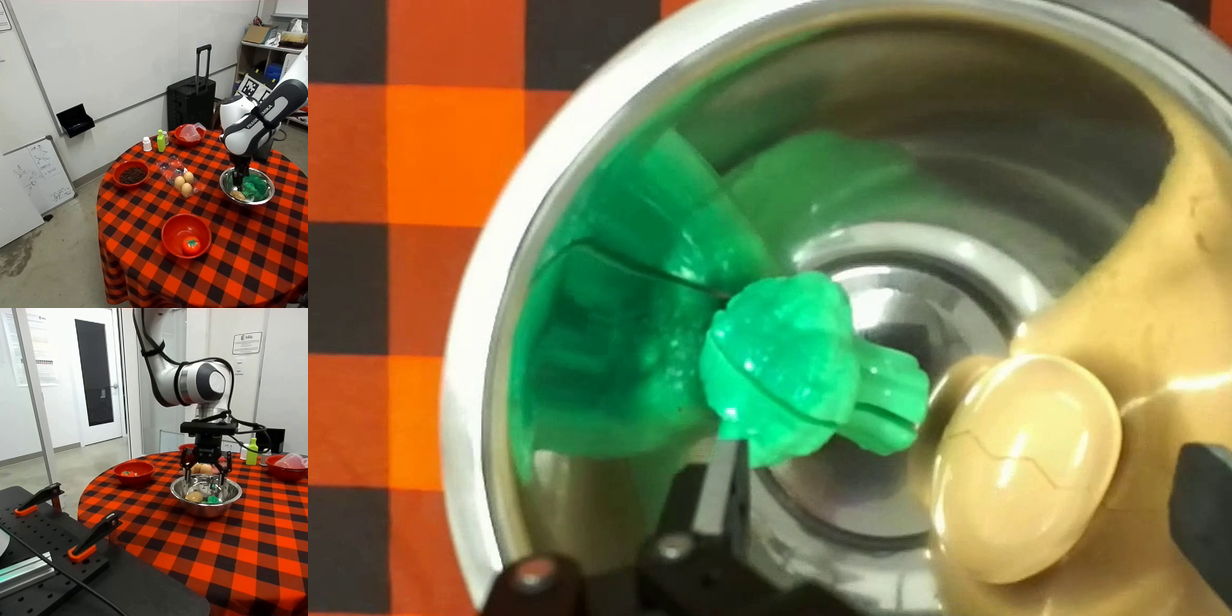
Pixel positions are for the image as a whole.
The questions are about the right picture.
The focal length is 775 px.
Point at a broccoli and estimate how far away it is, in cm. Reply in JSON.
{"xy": [781, 360], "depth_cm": 18.6}
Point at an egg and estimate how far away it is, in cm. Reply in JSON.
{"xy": [1027, 470], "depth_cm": 19.3}
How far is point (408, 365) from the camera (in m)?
0.241
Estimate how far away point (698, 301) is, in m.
0.215
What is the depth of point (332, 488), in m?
0.244
